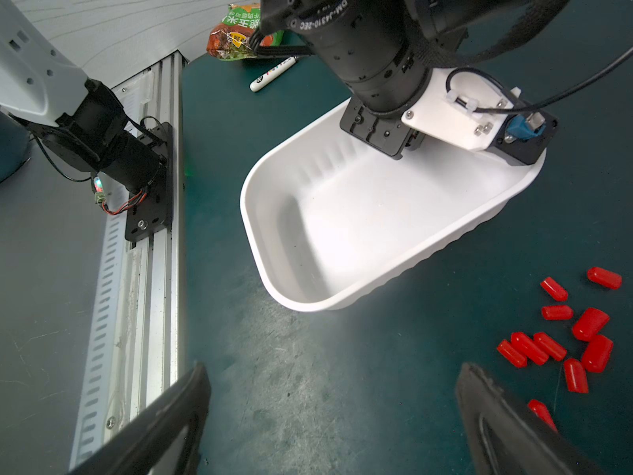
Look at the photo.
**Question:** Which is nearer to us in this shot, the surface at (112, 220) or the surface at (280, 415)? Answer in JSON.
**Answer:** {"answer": "surface at (280, 415)"}

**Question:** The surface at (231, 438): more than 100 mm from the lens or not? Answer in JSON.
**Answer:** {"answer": true}

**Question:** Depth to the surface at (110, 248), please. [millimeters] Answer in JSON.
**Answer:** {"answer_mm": 407}

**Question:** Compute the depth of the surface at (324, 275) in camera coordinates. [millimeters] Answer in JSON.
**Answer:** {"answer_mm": 283}

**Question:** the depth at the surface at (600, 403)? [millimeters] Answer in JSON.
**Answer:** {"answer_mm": 180}

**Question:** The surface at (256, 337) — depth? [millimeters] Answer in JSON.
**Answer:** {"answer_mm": 280}

